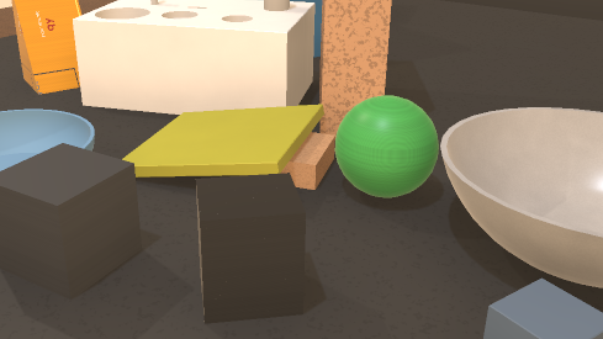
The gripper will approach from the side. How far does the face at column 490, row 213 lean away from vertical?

24°

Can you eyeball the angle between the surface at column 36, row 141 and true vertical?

47°

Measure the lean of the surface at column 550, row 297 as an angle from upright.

90°

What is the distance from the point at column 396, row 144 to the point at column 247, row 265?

11.5cm

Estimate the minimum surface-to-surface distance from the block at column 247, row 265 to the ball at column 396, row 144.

6.4cm

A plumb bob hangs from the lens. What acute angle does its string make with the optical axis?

64°

